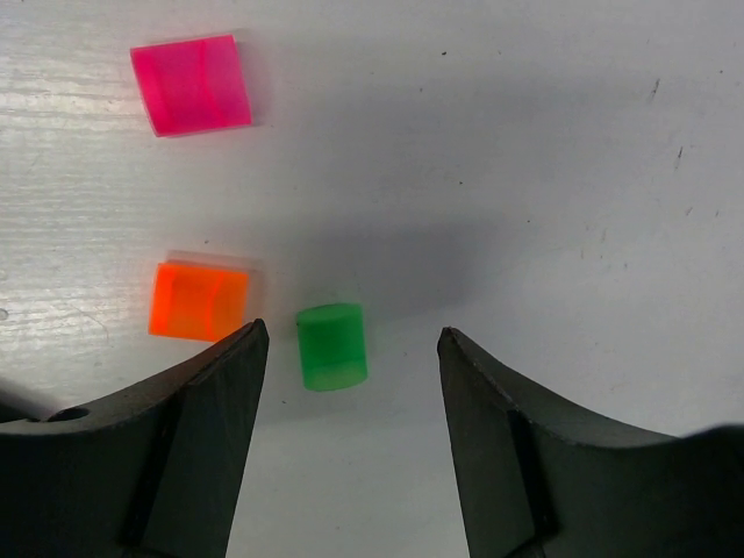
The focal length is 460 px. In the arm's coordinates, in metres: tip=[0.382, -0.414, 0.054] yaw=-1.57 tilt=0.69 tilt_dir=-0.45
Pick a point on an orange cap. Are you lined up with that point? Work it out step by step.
Orange cap: at (198, 301)
Going straight down, the gripper lands at: (328, 306)
Gap right in the image ≈ -0.048 m
Gap up in the image ≈ 0.008 m
Image right, in the arm's axes = (cos(yaw), sin(yaw)) = (cos(-1.57), sin(-1.57)) = (0.001, -1.000)
Image up, in the arm's axes = (-sin(yaw), cos(yaw)) = (1.000, 0.001)
Move = gap right * image right + gap up * image up = -0.048 * (0.001, -1.000) + 0.008 * (1.000, 0.001) = (0.008, 0.048) m
Target = tip + move = (0.382, -0.414) + (0.008, 0.048) = (0.390, -0.366) m
Length of the move = sqrt(0.008^2 + 0.048^2) = 0.049 m
Lined up (within 0.02 m)? 0.049 >= 0.02, so no
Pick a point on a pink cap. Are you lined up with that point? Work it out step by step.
Pink cap: at (192, 86)
Going straight down, the gripper lands at: (328, 306)
Gap right in the image ≈ -0.043 m
Gap up in the image ≈ 0.077 m
Image right, in the arm's axes = (cos(yaw), sin(yaw)) = (cos(-1.57), sin(-1.57)) = (0.001, -1.000)
Image up, in the arm's axes = (-sin(yaw), cos(yaw)) = (1.000, 0.001)
Move = gap right * image right + gap up * image up = -0.043 * (0.001, -1.000) + 0.077 * (1.000, 0.001) = (0.077, 0.043) m
Target = tip + move = (0.382, -0.414) + (0.077, 0.043) = (0.459, -0.371) m
Length of the move = sqrt(0.077^2 + 0.043^2) = 0.088 m
Lined up (within 0.02 m)? 0.088 >= 0.02, so no
